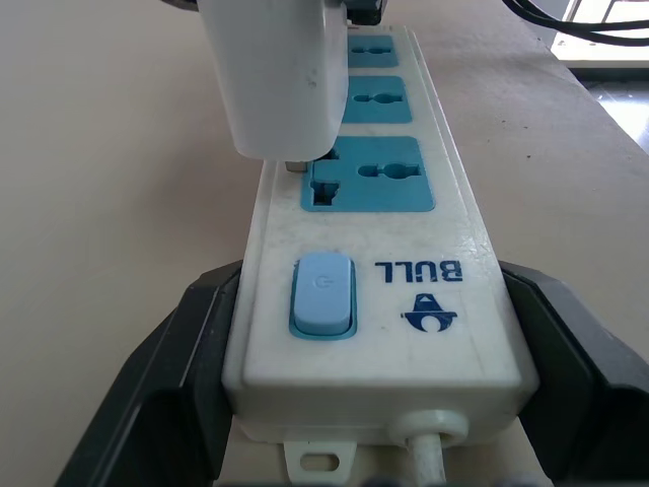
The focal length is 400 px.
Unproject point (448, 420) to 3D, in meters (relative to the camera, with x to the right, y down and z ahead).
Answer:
(0.022, 0.031, 0.071)

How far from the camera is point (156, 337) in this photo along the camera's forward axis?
0.227 ft

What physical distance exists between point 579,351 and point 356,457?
0.052m

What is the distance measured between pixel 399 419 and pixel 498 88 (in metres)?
0.189

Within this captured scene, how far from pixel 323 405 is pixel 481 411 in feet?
0.095

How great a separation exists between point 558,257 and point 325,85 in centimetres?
9.6

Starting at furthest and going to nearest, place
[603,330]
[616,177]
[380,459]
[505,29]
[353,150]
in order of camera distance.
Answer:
[505,29] → [616,177] → [353,150] → [380,459] → [603,330]

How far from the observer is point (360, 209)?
0.096 m

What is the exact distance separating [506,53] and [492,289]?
8.25 inches

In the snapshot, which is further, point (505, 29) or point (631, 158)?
point (505, 29)

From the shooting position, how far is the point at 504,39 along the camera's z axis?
248mm

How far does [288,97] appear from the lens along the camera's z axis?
0.079 m

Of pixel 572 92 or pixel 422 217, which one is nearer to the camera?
pixel 422 217

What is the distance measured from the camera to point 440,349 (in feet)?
0.230

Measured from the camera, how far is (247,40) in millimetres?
71

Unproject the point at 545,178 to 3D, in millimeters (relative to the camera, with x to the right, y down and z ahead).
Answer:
(86, -26, 155)

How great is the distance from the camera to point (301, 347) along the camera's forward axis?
0.072m

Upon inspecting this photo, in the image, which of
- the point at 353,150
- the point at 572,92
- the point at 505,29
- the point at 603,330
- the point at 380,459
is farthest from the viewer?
the point at 505,29

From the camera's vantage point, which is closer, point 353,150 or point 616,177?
point 353,150

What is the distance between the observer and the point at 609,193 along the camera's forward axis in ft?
0.486

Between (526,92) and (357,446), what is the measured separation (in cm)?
19.2

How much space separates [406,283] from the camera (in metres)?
0.081

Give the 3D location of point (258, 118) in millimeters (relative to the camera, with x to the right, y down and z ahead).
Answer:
(-14, -26, 82)
